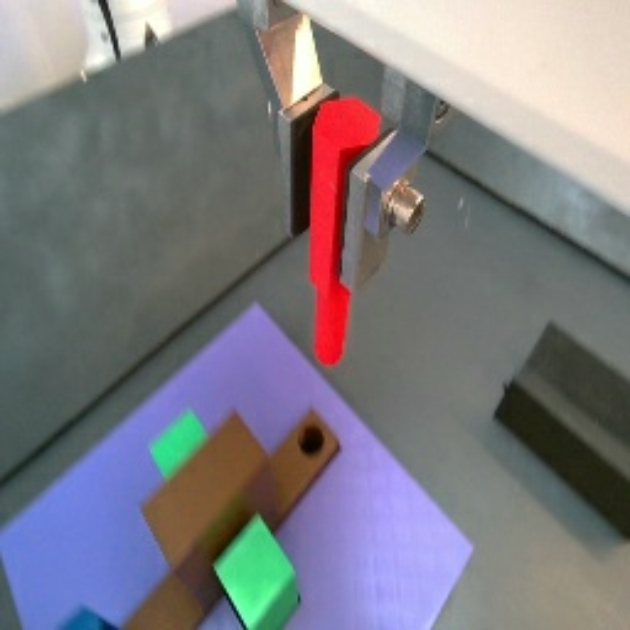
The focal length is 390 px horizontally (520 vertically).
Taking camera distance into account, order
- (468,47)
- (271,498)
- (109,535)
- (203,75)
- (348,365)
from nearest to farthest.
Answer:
1. (468,47)
2. (271,498)
3. (109,535)
4. (348,365)
5. (203,75)

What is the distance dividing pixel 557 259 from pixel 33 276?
0.561 meters

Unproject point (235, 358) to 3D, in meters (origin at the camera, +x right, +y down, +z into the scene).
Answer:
(-0.062, 0.026, 0.330)

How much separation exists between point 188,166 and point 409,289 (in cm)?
26.5

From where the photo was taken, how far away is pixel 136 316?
0.385m

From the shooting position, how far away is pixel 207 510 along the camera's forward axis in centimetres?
18.7

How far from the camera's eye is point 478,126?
0.531m

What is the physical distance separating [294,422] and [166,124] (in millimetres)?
273

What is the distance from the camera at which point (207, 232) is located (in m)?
0.423

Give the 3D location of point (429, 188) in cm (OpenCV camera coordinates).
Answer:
(17.0, -13.5, 53.5)

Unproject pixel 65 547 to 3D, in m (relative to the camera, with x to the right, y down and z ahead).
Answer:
(-0.162, 0.116, 0.255)

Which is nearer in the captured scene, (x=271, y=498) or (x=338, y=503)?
(x=271, y=498)

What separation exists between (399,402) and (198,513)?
231 mm

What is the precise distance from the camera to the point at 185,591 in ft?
0.758

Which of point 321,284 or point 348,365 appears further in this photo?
point 348,365

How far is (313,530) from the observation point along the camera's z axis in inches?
10.20

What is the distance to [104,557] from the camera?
25.2 centimetres

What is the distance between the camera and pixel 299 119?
13.0cm

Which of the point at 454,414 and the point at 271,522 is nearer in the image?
the point at 271,522

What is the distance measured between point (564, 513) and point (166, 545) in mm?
312

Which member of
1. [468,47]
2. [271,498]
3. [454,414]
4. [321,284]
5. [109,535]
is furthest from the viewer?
[454,414]

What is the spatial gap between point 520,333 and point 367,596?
0.913 ft

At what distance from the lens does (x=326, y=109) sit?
0.132 meters
